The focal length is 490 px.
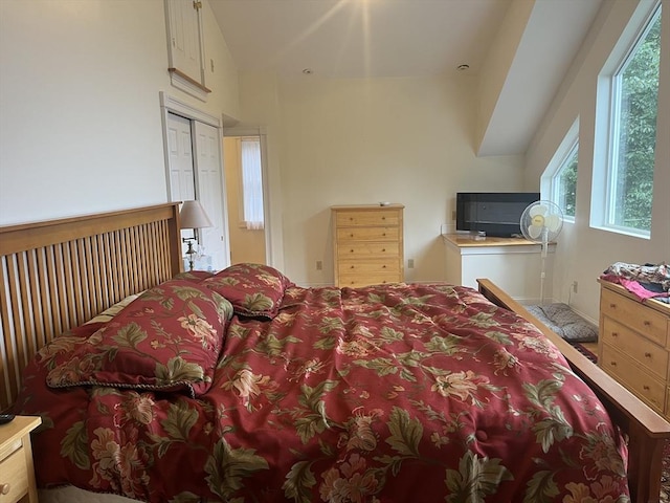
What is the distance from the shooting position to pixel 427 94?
5746mm

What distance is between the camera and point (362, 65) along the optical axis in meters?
5.49

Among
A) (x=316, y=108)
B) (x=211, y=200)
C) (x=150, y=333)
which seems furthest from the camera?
(x=316, y=108)

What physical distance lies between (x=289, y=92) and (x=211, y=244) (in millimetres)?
2201

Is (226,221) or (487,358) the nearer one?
(487,358)

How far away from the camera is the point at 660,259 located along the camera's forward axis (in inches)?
132

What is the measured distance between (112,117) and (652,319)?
3.17 meters

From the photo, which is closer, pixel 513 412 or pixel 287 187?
pixel 513 412

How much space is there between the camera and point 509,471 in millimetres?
1481

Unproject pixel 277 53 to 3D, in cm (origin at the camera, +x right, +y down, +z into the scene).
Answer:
(-60, -209, 523)

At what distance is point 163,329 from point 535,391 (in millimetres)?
1353

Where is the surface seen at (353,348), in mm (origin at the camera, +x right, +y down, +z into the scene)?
(76, 400, 2043)

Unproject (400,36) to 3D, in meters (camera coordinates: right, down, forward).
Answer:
(0.66, -2.16, 4.97)

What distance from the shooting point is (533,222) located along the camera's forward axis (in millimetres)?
4578

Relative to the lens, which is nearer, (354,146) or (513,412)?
(513,412)

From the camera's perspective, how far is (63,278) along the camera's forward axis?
2.16 meters

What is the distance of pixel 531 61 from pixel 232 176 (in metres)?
3.97

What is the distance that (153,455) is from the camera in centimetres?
153

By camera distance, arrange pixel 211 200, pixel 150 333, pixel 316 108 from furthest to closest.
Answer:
1. pixel 316 108
2. pixel 211 200
3. pixel 150 333

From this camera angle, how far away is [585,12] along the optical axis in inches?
154

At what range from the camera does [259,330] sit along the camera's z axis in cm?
235

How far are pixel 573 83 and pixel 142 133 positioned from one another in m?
3.76

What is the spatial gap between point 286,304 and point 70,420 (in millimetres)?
1358
